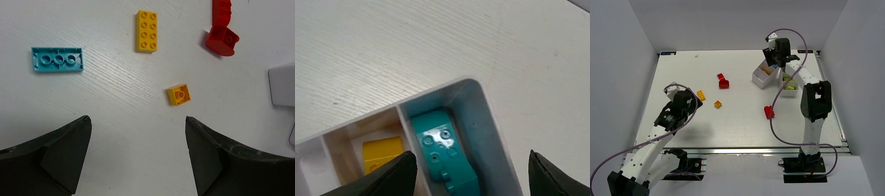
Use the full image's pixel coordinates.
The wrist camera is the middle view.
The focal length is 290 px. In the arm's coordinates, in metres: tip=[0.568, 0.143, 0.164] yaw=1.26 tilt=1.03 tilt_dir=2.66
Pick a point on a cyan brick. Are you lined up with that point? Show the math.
Cyan brick: pixel (446, 159)
Going straight down, the gripper lands at: (457, 159)
Error right in the picture ≈ -0.007 m
Error up in the picture ≈ 0.000 m
Picture right, in the arm's axes = (cos(yaw), sin(yaw)) = (cos(1.26), sin(1.26)) = (0.306, 0.952)
Picture up, in the arm's axes = (-sin(yaw), cos(yaw)) = (-0.952, 0.306)
Move = error right * picture right + error up * picture up = -0.007 * (0.306, 0.952) + 0.000 * (-0.952, 0.306) = (-0.002, -0.007) m
Goal = tip + move = (0.568, 0.143) + (-0.002, -0.007) = (0.566, 0.136) m
Distance to move = sqrt((-0.002)^2 + (-0.007)^2) = 0.007 m
Lined up (within 0.02 m)? 0.007 < 0.02, so yes
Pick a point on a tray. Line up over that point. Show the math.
Tray: pixel (502, 166)
Going straight down, the gripper lands at: (457, 159)
Error right in the picture ≈ 0.023 m
Error up in the picture ≈ -0.005 m
Picture right, in the arm's axes = (cos(yaw), sin(yaw)) = (cos(1.26), sin(1.26)) = (0.306, 0.952)
Picture up, in the arm's axes = (-sin(yaw), cos(yaw)) = (-0.952, 0.306)
Move = error right * picture right + error up * picture up = 0.023 * (0.306, 0.952) + (-0.005) * (-0.952, 0.306) = (0.012, 0.020) m
Goal = tip + move = (0.568, 0.143) + (0.012, 0.020) = (0.580, 0.163) m
Distance to move = sqrt(0.012^2 + 0.020^2) = 0.023 m
Lined up before the move (within 0.02 m)? 0.023 >= 0.02, so no
